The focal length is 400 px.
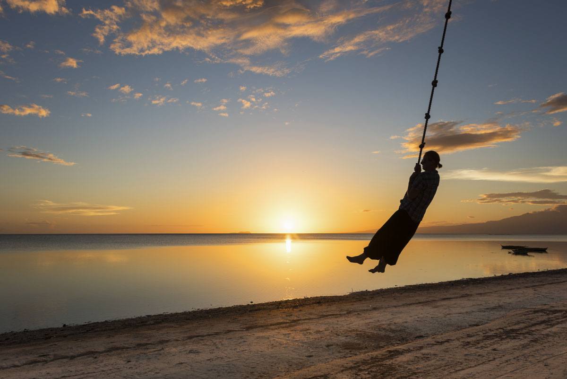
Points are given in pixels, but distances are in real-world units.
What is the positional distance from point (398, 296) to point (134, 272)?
26.7 metres

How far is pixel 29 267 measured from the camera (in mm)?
40938

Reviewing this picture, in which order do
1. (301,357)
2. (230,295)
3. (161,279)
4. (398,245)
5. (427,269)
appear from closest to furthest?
(398,245)
(301,357)
(230,295)
(161,279)
(427,269)

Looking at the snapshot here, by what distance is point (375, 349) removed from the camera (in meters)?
8.12

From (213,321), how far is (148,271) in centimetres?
2645

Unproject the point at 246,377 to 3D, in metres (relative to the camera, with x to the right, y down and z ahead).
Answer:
(-0.62, 3.16, 6.64)

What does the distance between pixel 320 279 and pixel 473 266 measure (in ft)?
61.5

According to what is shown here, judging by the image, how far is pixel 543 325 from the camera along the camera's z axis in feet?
32.0

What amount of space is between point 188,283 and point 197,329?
18.1m

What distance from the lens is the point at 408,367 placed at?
6.71m

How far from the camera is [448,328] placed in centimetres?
995

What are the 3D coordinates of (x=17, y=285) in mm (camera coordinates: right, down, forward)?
(-18824, 6760, 28016)

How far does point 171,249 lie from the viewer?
7562 centimetres

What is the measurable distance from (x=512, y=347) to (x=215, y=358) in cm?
586

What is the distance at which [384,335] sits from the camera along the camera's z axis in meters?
9.36

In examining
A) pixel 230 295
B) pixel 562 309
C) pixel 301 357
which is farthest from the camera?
pixel 230 295

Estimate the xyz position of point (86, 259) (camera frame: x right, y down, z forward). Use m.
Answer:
(-25.72, 9.05, 51.56)

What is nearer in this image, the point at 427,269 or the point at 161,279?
the point at 161,279

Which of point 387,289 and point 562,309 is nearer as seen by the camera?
point 562,309

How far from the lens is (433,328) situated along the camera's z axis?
995 cm

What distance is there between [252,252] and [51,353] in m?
57.6

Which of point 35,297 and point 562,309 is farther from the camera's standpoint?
point 35,297

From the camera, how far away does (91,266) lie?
4188 centimetres
